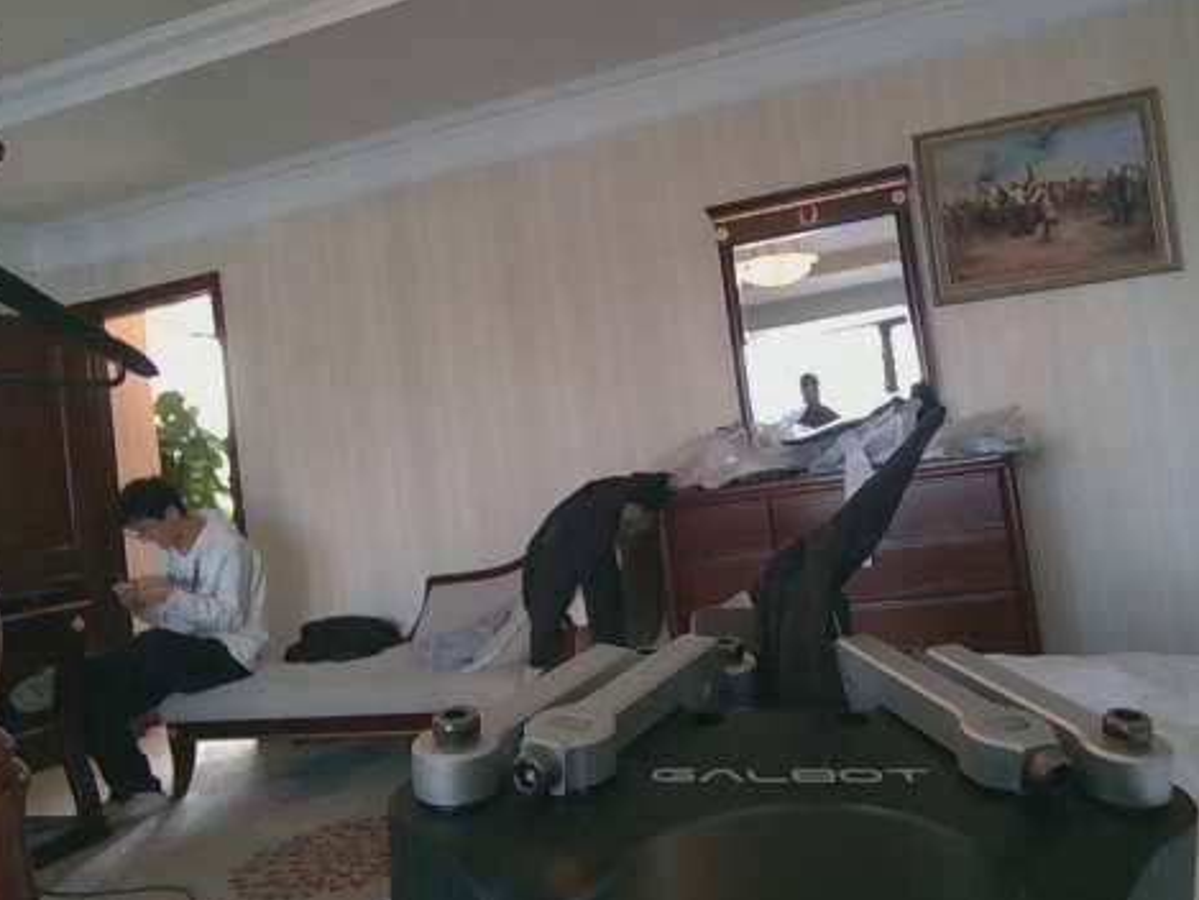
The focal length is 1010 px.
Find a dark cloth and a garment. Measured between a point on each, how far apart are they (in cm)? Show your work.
Dark cloth: at (159, 666), depth: about 354.1 cm
Garment: at (216, 602), depth: about 374.0 cm
Offset in the image plane: about 21.6 cm
Depth offset = 374.0 - 354.1 = 19.9 cm
Straight-line distance = sqrt(offset in the image plane^2 + depth offset^2) = sqrt(21.6^2 + 19.9^2) = 29.4 cm
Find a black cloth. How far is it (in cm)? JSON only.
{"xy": [568, 553], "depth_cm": 304.5}
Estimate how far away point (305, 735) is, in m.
3.505
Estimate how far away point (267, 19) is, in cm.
321.9
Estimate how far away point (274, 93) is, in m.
3.651
